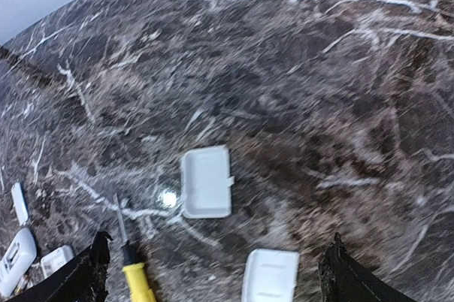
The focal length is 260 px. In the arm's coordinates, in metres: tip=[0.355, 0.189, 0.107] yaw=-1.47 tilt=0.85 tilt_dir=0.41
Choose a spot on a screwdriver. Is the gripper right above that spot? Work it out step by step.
Screwdriver: at (142, 295)
Where the gripper would land: (257, 241)
Offset right in the picture: about -0.095 m
Offset up in the picture: about -0.052 m
Picture right, in the arm's axes = (cos(yaw), sin(yaw)) = (cos(-1.47), sin(-1.47)) = (0.101, -0.995)
Picture up, in the arm's axes = (-sin(yaw), cos(yaw)) = (0.995, 0.101)
Move = offset right * picture right + offset up * picture up = -0.095 * (0.101, -0.995) + (-0.052) * (0.995, 0.101) = (-0.061, 0.089) m
Goal = tip + move = (0.355, 0.189) + (-0.061, 0.089) = (0.294, 0.278) m
Distance to move = sqrt((-0.061)^2 + 0.089^2) = 0.108 m
Lined up (within 0.02 m)? 0.108 >= 0.02, so no
